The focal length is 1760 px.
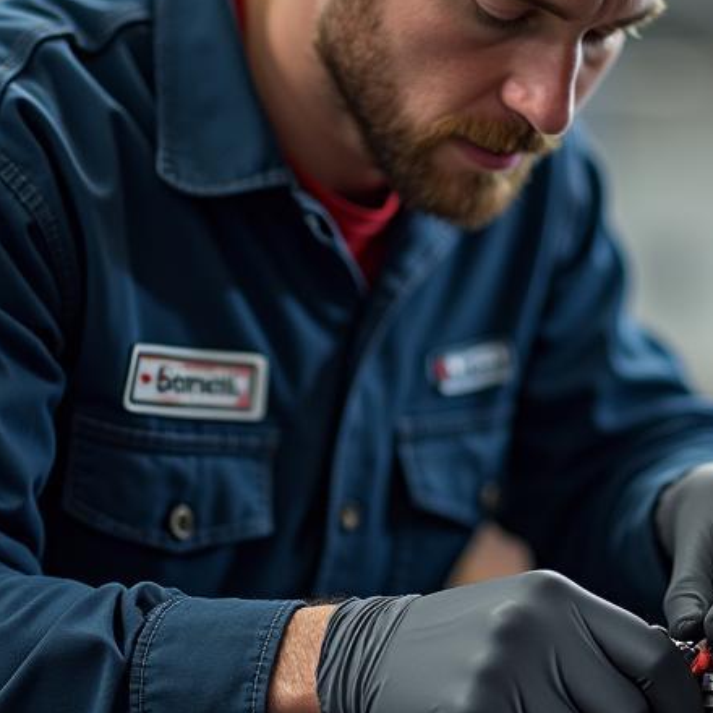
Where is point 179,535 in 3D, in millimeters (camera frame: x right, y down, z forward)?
(-141, 143, 1418)

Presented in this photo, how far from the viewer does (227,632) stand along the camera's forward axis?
110cm

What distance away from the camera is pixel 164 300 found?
1.44 meters

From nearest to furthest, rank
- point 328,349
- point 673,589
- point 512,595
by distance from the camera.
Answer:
point 512,595 < point 673,589 < point 328,349

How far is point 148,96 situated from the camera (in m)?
1.49

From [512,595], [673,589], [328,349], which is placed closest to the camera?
[512,595]

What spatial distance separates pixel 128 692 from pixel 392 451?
0.54 meters

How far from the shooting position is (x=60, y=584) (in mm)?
1144

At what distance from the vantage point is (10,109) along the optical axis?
4.42ft

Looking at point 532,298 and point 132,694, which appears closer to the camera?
point 132,694

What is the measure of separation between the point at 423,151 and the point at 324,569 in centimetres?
37

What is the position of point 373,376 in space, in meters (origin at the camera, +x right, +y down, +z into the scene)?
(0.02, 0.02, 1.56)

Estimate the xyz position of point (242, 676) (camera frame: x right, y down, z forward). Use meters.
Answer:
(-0.07, 0.20, 1.09)

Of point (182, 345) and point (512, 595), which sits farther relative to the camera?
point (182, 345)

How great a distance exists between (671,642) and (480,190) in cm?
52

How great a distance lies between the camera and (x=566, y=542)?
1.73 m

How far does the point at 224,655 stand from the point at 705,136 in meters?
12.7

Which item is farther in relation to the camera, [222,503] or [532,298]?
[532,298]

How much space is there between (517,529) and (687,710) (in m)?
0.73

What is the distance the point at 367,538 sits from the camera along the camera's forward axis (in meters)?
1.56

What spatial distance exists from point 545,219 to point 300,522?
421 mm

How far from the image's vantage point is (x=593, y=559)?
1.65 meters

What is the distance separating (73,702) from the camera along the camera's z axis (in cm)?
110
